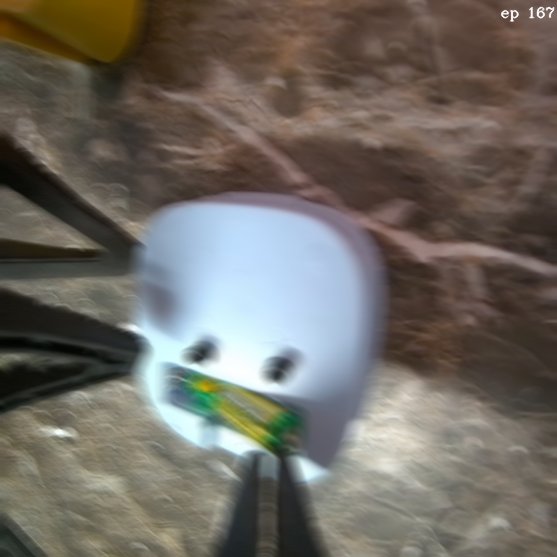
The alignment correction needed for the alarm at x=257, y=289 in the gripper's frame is 3mm to the left and 48mm up.
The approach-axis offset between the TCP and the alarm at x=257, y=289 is 15mm.
